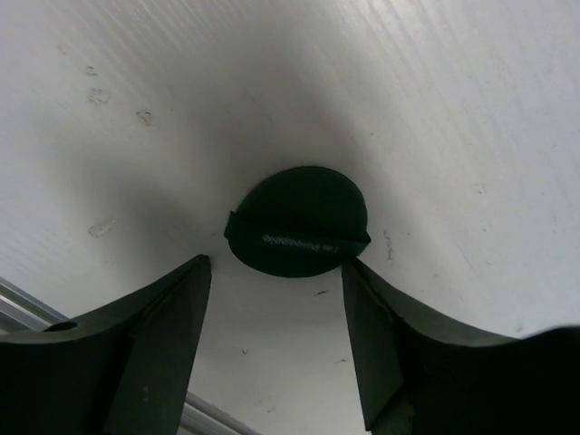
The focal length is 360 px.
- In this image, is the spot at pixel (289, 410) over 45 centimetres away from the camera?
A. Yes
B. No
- B
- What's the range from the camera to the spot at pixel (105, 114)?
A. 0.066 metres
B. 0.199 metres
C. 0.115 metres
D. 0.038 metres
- C
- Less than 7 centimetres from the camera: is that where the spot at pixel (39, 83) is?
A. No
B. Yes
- A
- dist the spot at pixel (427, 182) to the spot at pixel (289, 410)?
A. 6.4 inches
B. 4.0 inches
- A
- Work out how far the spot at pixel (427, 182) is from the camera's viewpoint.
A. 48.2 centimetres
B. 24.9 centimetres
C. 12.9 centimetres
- C
